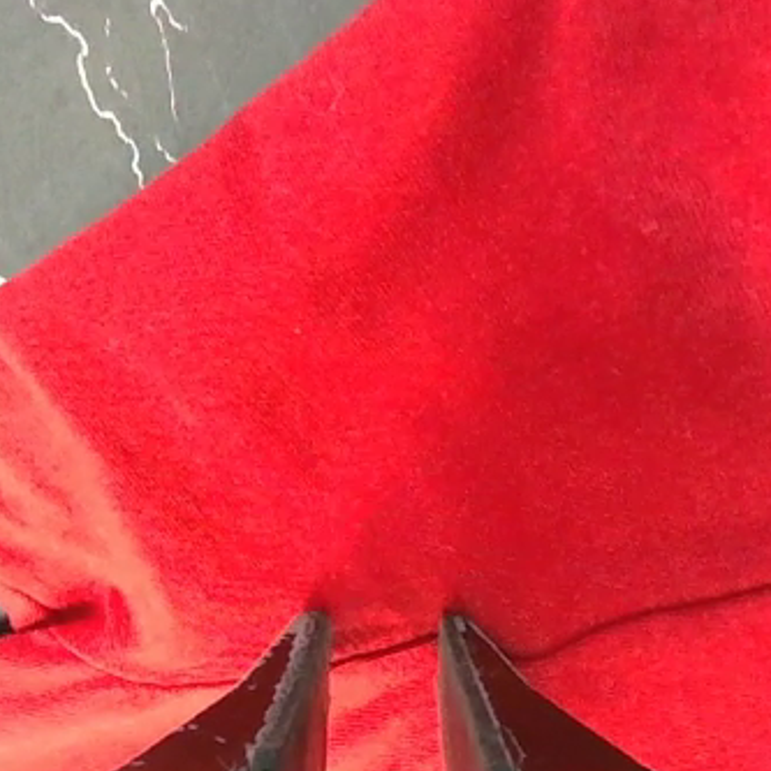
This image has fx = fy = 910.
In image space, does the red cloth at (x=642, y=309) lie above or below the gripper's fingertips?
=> above
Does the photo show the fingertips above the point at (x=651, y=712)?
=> yes
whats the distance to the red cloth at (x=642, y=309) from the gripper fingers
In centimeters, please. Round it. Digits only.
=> 6
